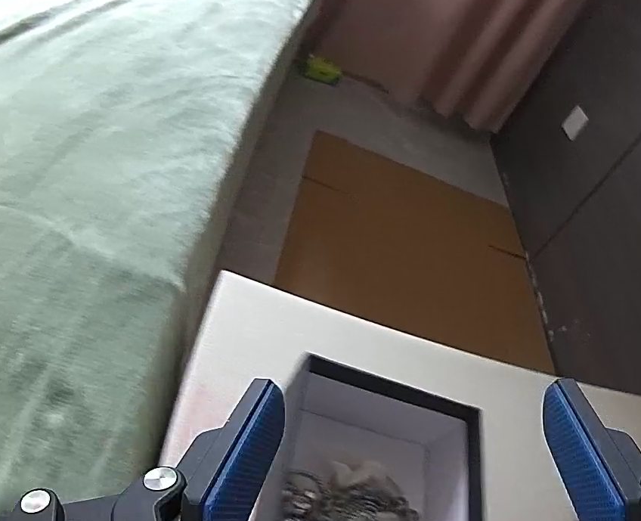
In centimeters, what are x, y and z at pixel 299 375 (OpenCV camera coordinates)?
(-1.1, 5.4, 21.8)

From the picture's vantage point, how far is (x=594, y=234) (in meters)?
0.97

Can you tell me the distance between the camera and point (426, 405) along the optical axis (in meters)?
0.23

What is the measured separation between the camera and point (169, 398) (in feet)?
0.89

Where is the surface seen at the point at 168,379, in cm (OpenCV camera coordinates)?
(-9.7, 7.2, 27.3)

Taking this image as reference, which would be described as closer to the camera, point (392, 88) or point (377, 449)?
point (377, 449)

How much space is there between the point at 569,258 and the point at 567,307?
0.13m

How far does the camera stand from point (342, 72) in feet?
5.03

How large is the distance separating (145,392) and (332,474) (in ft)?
0.38

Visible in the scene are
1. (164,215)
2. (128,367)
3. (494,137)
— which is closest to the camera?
(128,367)

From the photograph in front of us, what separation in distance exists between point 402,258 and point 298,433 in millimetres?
848

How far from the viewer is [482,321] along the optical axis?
1.01 meters

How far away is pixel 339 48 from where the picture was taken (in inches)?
57.31

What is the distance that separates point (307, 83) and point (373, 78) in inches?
9.05

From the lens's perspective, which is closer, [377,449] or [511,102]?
[377,449]

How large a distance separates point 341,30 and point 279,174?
2.109ft

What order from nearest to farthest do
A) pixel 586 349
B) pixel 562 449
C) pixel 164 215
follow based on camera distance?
pixel 562 449 → pixel 164 215 → pixel 586 349

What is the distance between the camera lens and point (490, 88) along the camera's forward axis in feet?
4.74

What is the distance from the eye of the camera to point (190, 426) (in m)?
0.23

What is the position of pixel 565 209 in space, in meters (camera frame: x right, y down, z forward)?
(0.646, -0.138, 1.110)

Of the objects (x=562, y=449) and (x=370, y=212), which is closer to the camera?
(x=562, y=449)

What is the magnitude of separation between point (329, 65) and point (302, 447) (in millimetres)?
1458

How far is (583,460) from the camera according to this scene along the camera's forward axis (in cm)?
7.8
